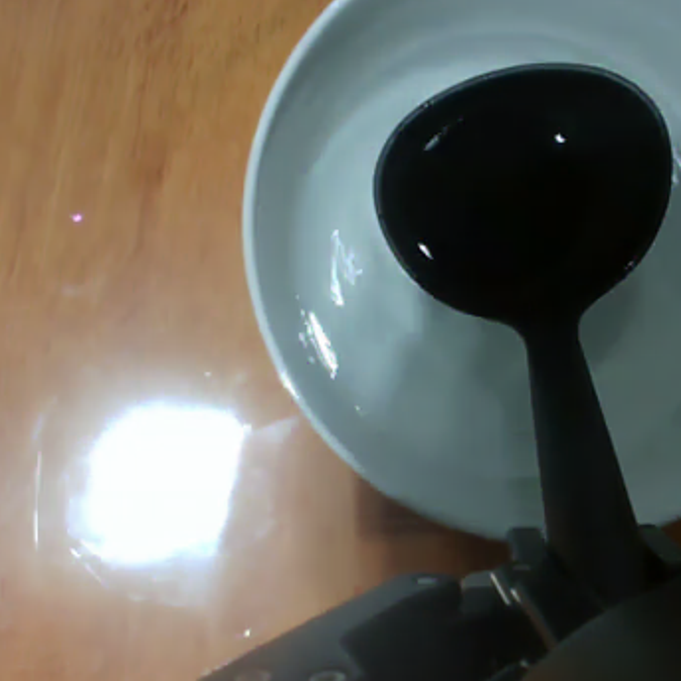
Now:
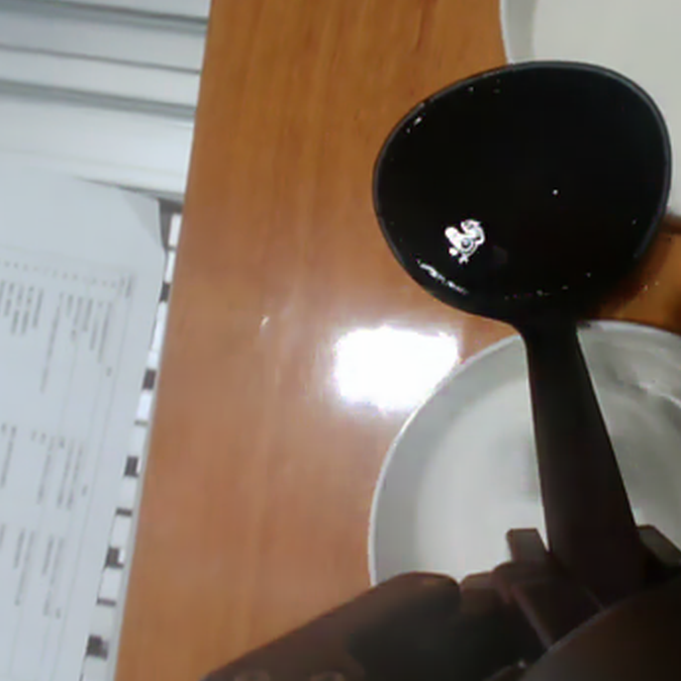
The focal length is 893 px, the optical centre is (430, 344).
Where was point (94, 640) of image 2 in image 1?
out of view
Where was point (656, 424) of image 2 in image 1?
out of view
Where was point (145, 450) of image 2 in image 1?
out of view
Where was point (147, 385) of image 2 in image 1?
out of view
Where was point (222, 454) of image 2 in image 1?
out of view
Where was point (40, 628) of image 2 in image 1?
out of view
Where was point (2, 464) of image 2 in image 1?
out of view
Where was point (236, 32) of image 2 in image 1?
out of view
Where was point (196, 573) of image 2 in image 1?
out of view
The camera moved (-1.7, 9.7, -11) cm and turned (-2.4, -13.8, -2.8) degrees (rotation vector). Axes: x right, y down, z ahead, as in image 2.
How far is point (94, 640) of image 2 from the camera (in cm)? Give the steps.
Same point in image 1: out of view, so can't triangulate
Depth: about 45.1 cm
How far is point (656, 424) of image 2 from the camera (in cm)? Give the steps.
Same point in image 1: out of view, so can't triangulate
Depth: about 41.0 cm
